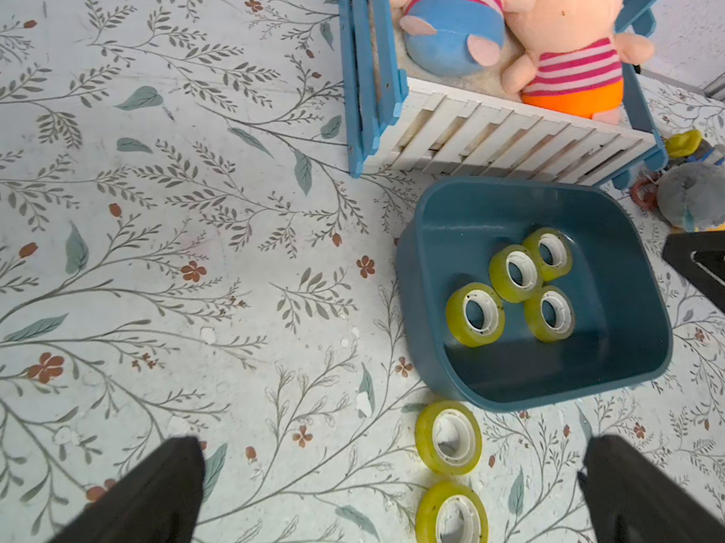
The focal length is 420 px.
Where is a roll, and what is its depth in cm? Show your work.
Position in the image: (449, 526)
Opposite edges: (415, 528), (487, 528)
Size in the image = 487 - 415 = 72 px
True size ≈ 5.2 cm
Distance from the camera = focal length × true size / size in the image = 420 × 5.2 / 72 = 30.3 cm
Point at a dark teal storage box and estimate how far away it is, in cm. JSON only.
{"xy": [474, 215], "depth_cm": 40.2}
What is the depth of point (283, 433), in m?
0.280
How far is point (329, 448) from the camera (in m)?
0.290
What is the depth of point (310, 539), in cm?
26.5
